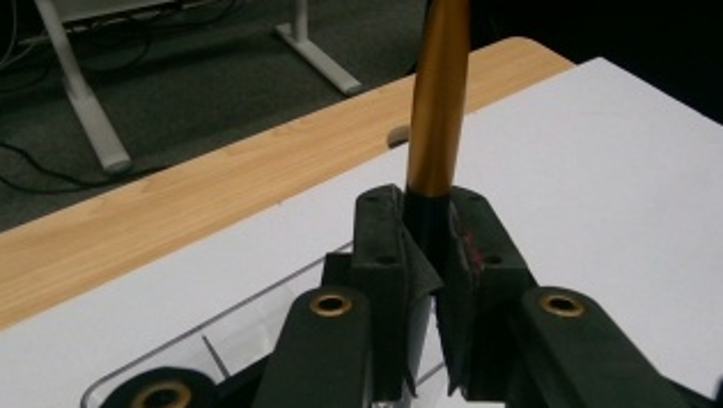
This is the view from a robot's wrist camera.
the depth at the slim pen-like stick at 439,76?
8.2 cm
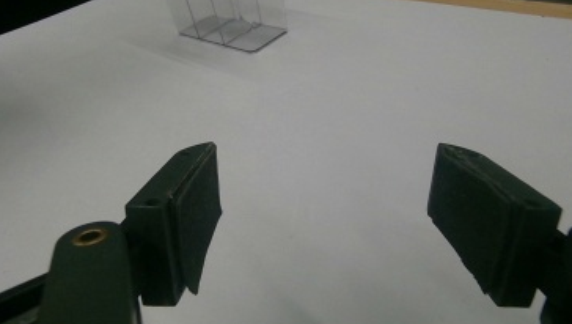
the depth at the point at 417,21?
34.2 cm
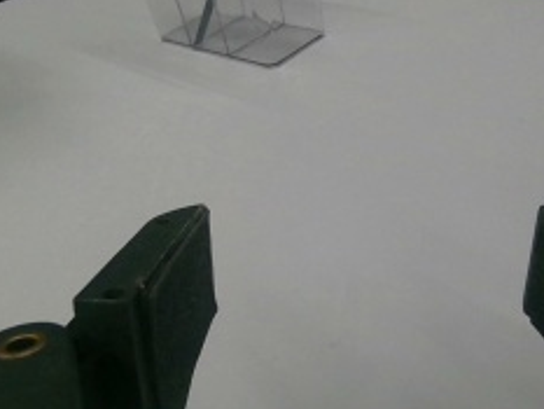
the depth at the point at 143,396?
7.3 cm
